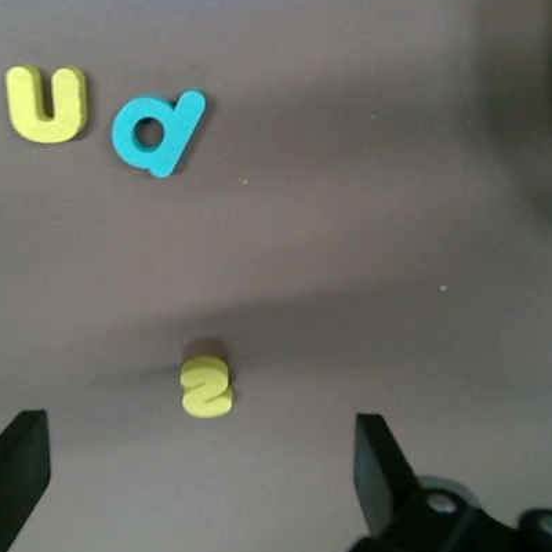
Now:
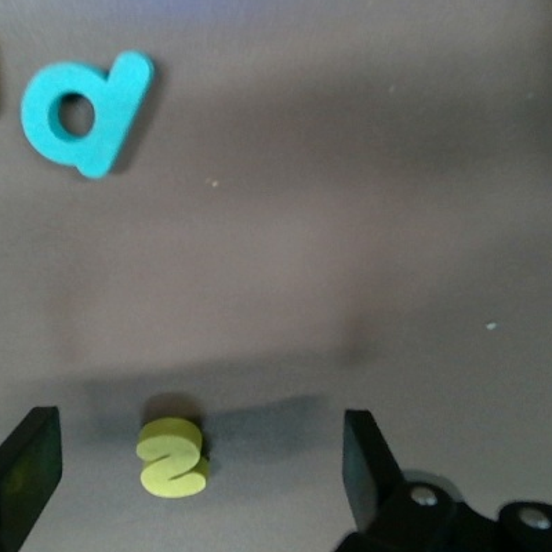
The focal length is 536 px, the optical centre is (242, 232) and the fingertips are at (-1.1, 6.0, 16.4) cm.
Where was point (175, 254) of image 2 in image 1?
[215, 232]
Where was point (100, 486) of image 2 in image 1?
[148, 409]
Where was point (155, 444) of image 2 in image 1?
[195, 374]
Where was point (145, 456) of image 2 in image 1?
[187, 383]
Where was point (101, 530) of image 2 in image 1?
[147, 444]
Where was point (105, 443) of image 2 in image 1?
[155, 375]
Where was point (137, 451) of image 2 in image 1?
[180, 380]
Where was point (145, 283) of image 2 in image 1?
[191, 253]
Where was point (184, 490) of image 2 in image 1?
[215, 411]
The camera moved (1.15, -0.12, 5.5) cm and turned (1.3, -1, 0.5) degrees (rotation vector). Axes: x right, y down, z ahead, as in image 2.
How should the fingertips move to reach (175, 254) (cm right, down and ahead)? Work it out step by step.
In image 1: (215, 232)
Lens distortion: small
Corrected for the turn = (215, 232) rotated by (-1.3, 1, -0.5) degrees = (224, 244)
Parallax in x = 224 - 175 = 49 px
Pixels from centre = 224 - 242 = -18 px
Depth = (focal length × move right - pixels from centre × move ahead) / parallax = (536 × 1.15 - (-18) × 5.5) / 49 = (616.4 - (-99)) / 49 = 715.4 / 49 = 14.6 cm
Right of the camera = (x - centre x) × depth / focal length = (175 - 242) × 14.6 / 536 = -1.8 cm
Down from the camera = (y - centre y) × depth / focal length = (254 - 232) × 14.6 / 536 = 0.6 cm
From the fingertips = (right, down, depth) - fingertips = (-1.8, 0.6, 14.6) - (-1.1, 6.0, 16.4) = (-0.7, -5.4, -1.8) cm
Would the fingertips close on that exact spot? no
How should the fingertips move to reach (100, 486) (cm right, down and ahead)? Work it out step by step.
In image 1: (148, 409)
Lens distortion: small
Corrected for the turn = (148, 409) rotated by (-1.3, 1, -0.5) degrees = (159, 423)
Parallax in y = 423 - 486 = -63 px
Pixels from centre = 423 - 232 = 191 px
Depth = (focal length × move down - pixels from centre × move ahead) / parallax = (536 × (-0.12) - 191 × 5.5) / (-63) = (-64.32 - 1050.5) / (-63) = -1114.82 / (-63) = 17.7 cm
Right of the camera = (x - centre x) × depth / focal length = (100 - 242) × 17.7 / 536 = -4.7 cm
Down from the camera = (y - centre y) × depth / focal length = (486 - 232) × 17.7 / 536 = 8.4 cm
From the fingertips = (right, down, depth) - fingertips = (-4.7, 8.4, 17.7) - (-1.1, 6.0, 16.4) = (-3.6, 2.4, 1.3) cm
Would the fingertips close on that exact spot? no
